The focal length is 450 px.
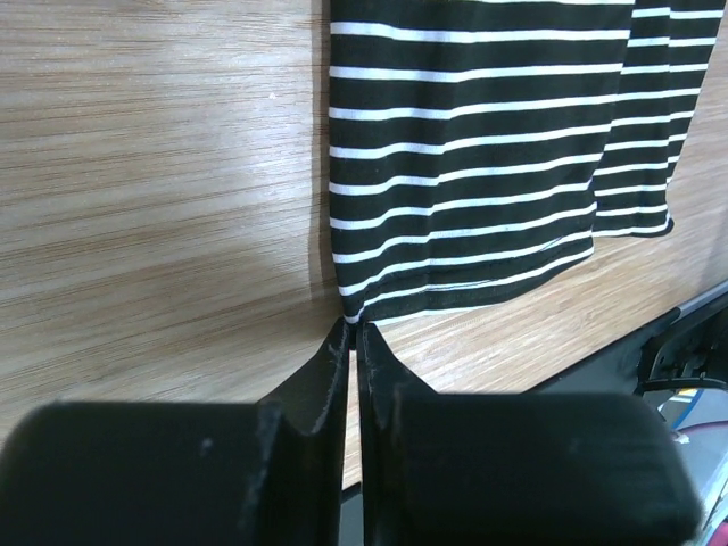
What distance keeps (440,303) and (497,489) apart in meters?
0.142

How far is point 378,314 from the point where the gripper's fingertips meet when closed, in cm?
1.1

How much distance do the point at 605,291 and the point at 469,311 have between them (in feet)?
0.359

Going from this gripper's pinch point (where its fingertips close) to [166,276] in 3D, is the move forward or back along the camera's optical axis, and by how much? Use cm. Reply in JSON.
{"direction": "back", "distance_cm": 3.5}

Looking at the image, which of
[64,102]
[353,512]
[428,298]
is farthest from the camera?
[353,512]

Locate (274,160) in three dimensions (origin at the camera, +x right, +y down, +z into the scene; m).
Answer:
(-0.024, -0.030, 0.118)

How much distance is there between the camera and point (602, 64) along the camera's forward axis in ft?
0.532

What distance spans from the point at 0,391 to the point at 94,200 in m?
0.050

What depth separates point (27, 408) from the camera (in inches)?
4.21

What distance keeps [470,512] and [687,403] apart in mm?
462

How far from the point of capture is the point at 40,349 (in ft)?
0.341

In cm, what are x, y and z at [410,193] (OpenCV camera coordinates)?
(1.5, -2.6, 14.4)

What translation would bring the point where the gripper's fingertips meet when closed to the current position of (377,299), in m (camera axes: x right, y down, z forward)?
(0.007, -0.010, 0.004)

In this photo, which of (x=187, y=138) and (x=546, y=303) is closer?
(x=187, y=138)

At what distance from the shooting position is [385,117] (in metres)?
0.125

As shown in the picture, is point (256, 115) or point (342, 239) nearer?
point (256, 115)

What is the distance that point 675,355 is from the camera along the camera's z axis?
1.037 feet

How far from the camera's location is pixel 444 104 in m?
0.135

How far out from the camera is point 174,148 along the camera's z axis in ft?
0.340

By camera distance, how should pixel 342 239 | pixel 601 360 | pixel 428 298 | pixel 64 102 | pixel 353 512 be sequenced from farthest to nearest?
1. pixel 601 360
2. pixel 353 512
3. pixel 428 298
4. pixel 342 239
5. pixel 64 102

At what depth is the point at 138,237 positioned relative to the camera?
0.107 metres

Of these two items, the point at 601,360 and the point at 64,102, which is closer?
the point at 64,102

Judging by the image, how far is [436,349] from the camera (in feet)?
0.606

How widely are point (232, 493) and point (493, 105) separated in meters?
0.145

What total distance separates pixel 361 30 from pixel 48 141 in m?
0.076

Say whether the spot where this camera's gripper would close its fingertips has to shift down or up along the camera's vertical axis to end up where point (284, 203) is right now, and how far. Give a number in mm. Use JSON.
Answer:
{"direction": "up", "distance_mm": 38}

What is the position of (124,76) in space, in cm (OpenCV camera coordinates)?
(-5.1, -4.2, 9.3)
